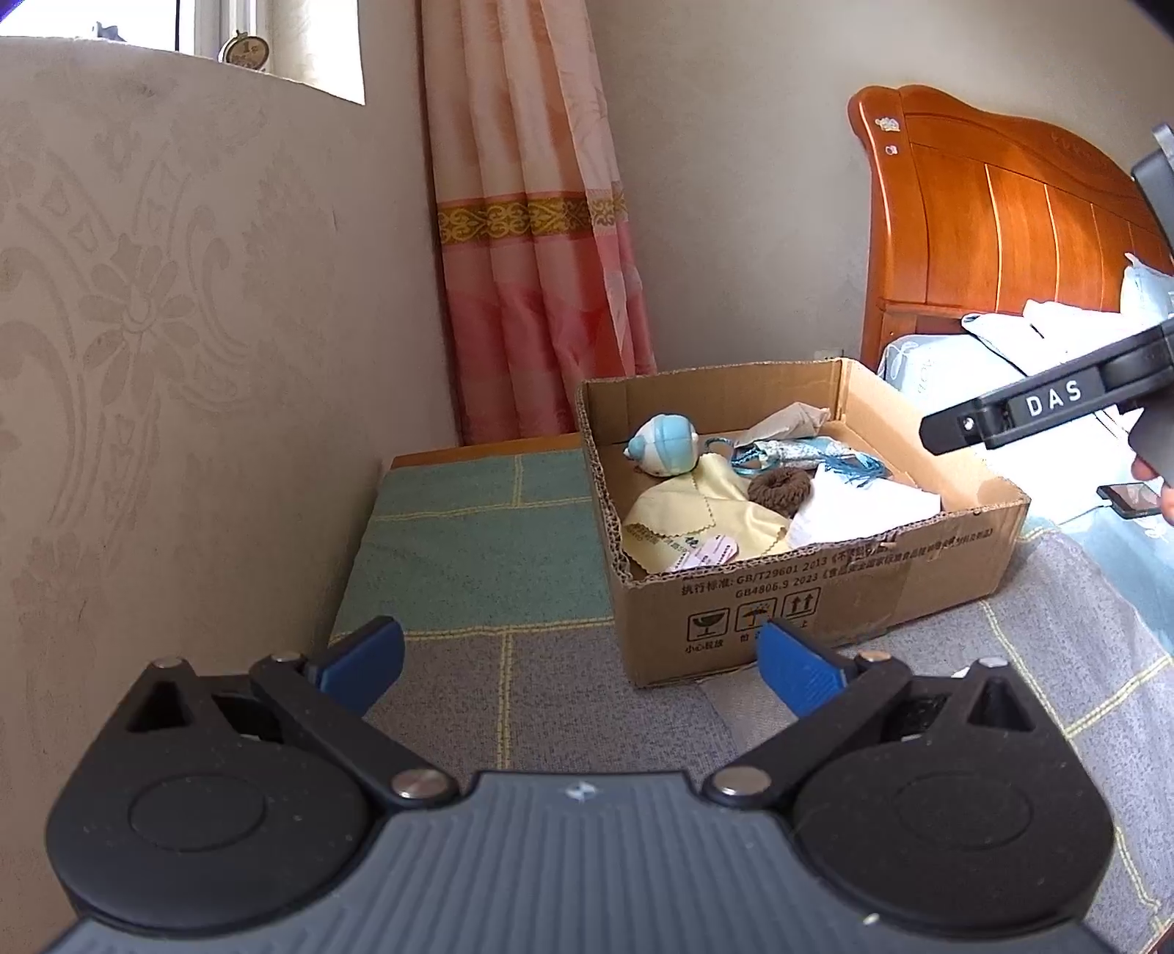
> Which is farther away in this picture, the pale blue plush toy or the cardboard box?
the pale blue plush toy
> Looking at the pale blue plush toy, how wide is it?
about 4.7 centimetres
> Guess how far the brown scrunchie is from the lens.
about 34.1 centimetres
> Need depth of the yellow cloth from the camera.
about 35.1 centimetres
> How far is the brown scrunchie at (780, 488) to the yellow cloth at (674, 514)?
about 7.2 centimetres
